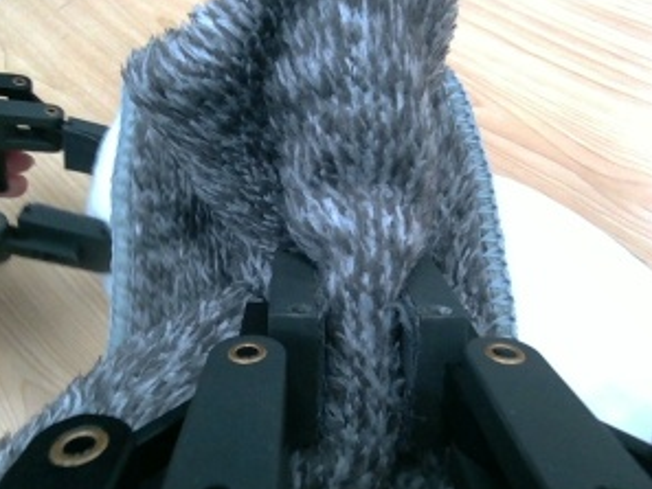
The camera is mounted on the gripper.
measured depth of pixel column 523, row 104: 275 millimetres
pixel column 178, row 235 distance from viewpoint: 105 millimetres
pixel column 394, row 75 distance to camera: 81 millimetres
depth of pixel column 378, row 248: 81 millimetres
